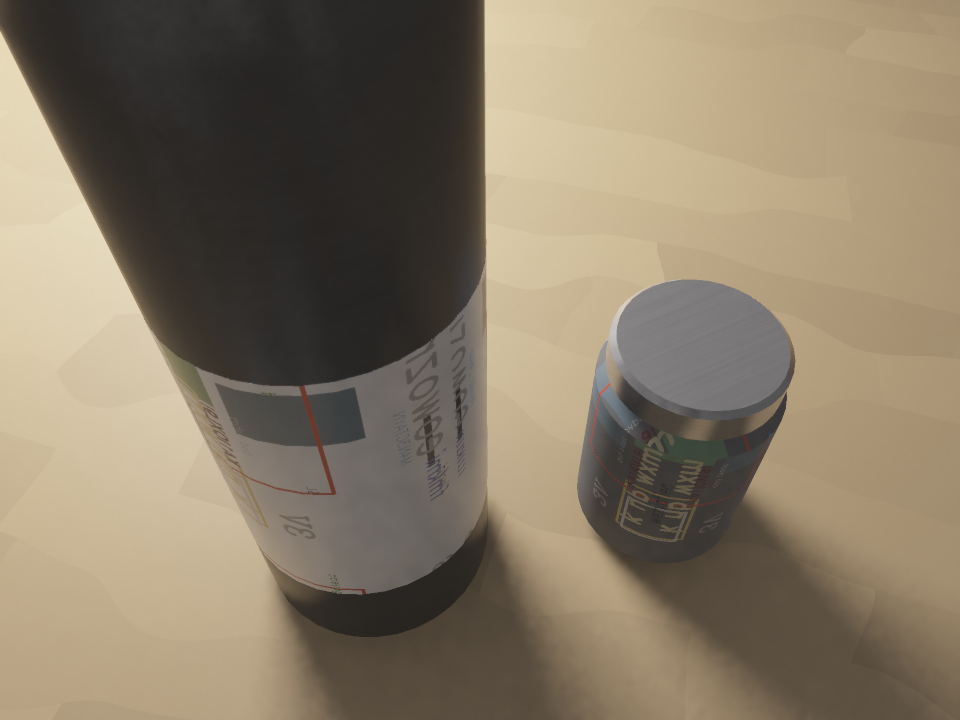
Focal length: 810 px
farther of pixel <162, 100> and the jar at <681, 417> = the jar at <681, 417>
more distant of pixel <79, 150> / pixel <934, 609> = pixel <934, 609>
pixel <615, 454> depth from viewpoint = 10.7 inches
